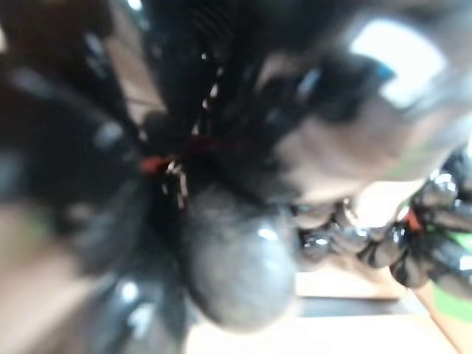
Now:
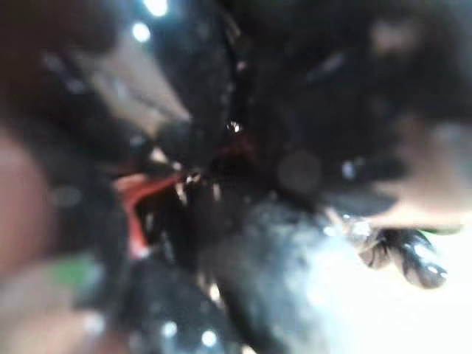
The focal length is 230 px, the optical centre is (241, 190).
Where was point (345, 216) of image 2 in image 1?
moved
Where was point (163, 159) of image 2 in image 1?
on the gripper
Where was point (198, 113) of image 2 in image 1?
on the gripper
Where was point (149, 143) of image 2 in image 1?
on the gripper
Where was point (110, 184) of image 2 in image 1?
on the gripper
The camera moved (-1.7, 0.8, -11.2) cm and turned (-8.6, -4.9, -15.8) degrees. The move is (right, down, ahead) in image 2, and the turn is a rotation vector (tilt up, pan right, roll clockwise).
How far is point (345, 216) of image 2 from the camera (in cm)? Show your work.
Match in image 1: it moved, so can't triangulate
Estimated depth ≈ 6.6 cm
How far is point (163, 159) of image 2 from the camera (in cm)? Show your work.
Match in image 1: it moves with the camera, so can't triangulate
Estimated depth ≈ 6.8 cm
